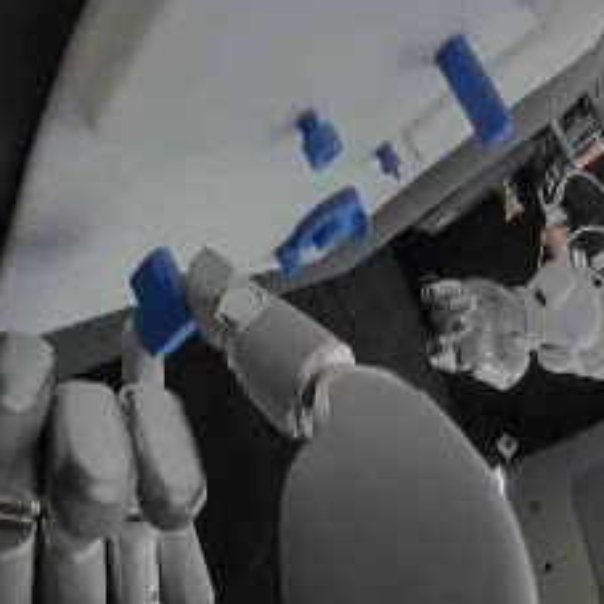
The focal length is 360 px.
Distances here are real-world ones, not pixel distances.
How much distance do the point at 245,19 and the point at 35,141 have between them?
0.188 feet

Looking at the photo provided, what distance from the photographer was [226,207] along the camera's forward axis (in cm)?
18.0

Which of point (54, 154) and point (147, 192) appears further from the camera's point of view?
point (147, 192)

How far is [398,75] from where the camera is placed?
0.145 meters

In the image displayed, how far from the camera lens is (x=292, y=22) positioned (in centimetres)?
8.2

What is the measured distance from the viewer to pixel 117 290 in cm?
17.2

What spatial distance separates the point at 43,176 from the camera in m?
0.080

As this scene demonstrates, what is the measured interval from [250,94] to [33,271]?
3.56 inches

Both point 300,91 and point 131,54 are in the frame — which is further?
point 300,91

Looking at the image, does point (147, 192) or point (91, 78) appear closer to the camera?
point (91, 78)

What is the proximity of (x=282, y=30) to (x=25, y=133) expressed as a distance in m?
0.067

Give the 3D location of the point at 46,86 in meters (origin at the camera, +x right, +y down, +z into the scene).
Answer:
(-0.057, -0.046, 0.068)

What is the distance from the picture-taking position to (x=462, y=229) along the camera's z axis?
276.6 cm

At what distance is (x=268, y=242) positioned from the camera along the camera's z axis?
0.279 meters

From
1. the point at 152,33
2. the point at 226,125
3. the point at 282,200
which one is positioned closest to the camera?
the point at 152,33

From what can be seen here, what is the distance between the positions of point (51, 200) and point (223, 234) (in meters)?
0.121

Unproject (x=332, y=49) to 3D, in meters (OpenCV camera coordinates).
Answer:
(0.011, -0.061, 0.102)

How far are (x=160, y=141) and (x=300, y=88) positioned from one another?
1.87 inches

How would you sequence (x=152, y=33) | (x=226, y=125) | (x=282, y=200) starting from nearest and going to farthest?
(x=152, y=33), (x=226, y=125), (x=282, y=200)

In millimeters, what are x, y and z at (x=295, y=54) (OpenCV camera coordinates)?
(1, -55, 94)

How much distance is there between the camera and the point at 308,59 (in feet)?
0.325

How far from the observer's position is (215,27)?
0.069m

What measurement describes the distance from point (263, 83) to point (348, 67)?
0.117 feet
